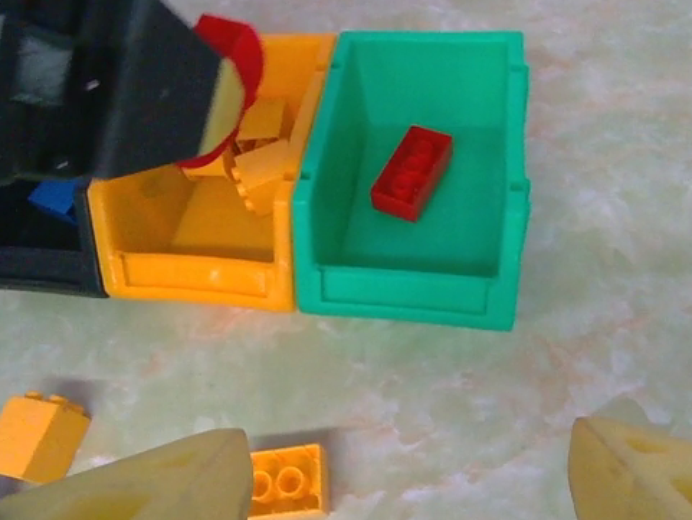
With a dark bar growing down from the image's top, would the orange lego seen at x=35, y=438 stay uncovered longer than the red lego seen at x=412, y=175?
yes
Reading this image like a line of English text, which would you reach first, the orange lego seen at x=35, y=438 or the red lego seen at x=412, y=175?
the orange lego
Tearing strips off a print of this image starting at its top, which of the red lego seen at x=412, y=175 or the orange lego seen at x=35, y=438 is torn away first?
the red lego
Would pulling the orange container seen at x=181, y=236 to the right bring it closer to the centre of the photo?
yes
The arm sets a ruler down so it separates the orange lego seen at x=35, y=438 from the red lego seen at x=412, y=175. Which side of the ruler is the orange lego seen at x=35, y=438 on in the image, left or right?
left
